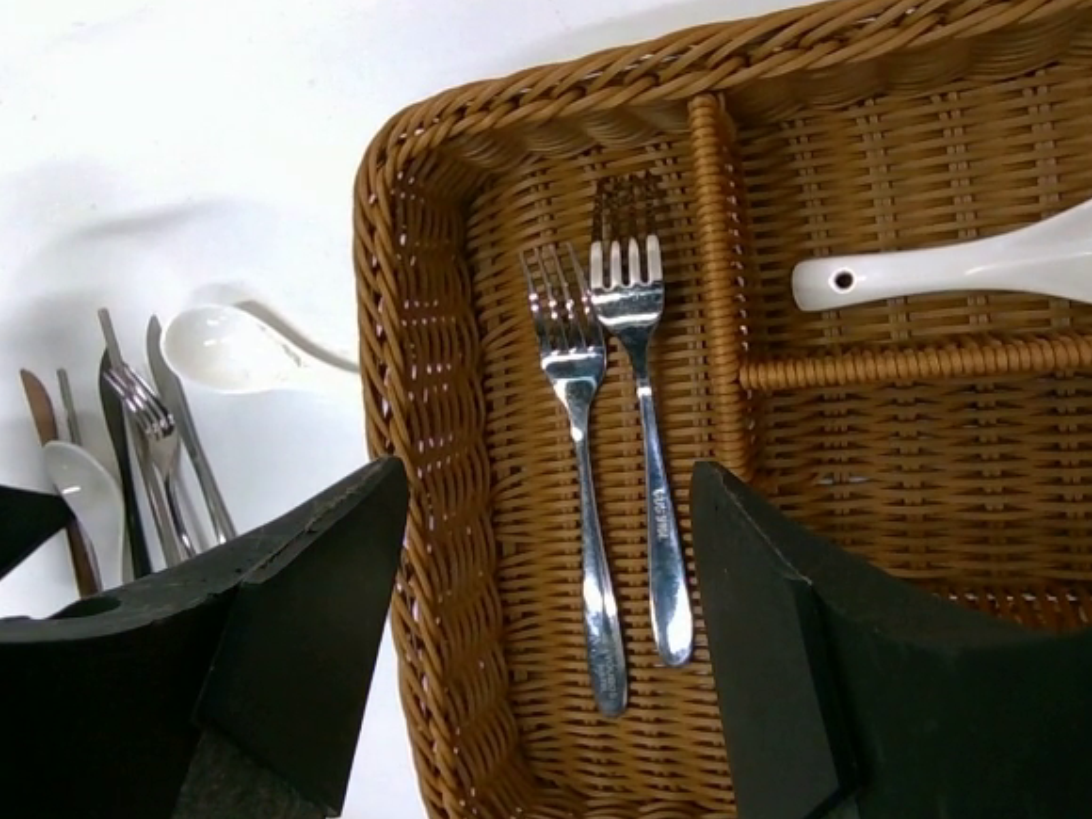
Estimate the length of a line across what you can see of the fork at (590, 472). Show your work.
Physical size ≈ 17.8 cm
Edges: (553, 246), (626, 684)
Apparent size = sqrt((626 - 553)^2 + (684 - 246)^2) = 444 px
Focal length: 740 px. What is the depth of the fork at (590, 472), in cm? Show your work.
Depth = focal length * physical size / apparent size = 740 * 17.8 / 444 = 29.7 cm
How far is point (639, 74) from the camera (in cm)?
22.4
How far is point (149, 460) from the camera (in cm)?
38.7
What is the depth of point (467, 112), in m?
0.244
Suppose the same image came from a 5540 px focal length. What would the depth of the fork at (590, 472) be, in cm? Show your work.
Depth = focal length * physical size / apparent size = 5540 * 17.8 / 444 = 222.1 cm
